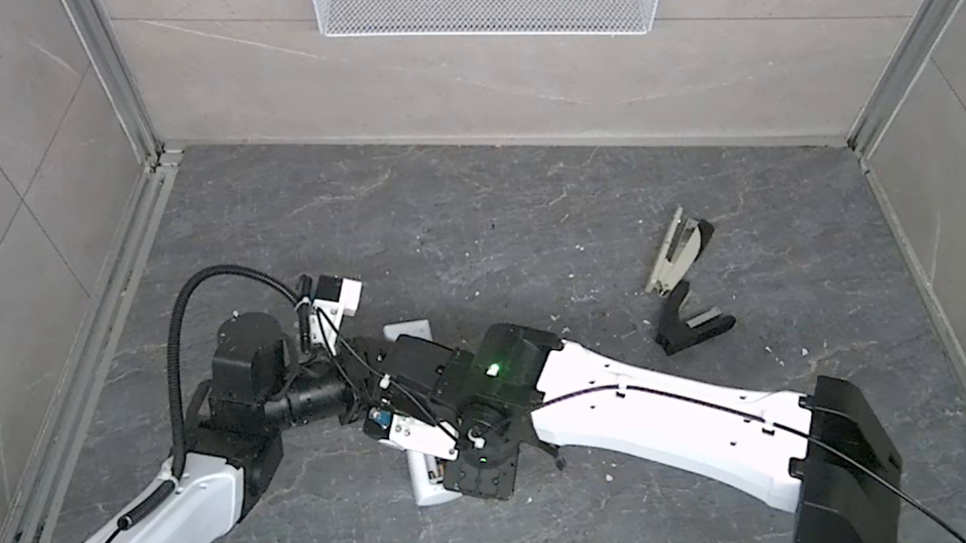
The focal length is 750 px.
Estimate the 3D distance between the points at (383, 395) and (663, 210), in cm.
65.3
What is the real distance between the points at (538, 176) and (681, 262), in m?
0.27
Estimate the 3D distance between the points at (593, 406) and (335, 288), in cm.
35.5
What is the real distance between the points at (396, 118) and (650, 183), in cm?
42.2
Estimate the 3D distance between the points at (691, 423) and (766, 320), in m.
0.59
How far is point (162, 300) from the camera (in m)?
1.04
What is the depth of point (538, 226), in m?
1.12
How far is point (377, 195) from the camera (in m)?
1.18
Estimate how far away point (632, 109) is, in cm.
121.4
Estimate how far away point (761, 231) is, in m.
1.12
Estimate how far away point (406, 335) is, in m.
0.62
